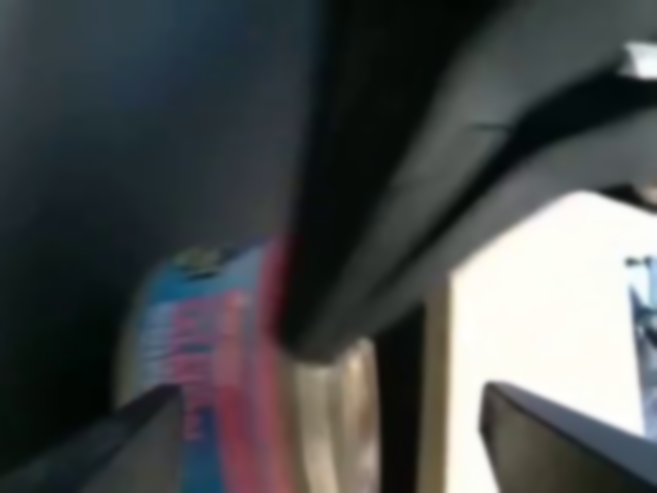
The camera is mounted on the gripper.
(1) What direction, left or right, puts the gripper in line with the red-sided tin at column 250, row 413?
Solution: Left.
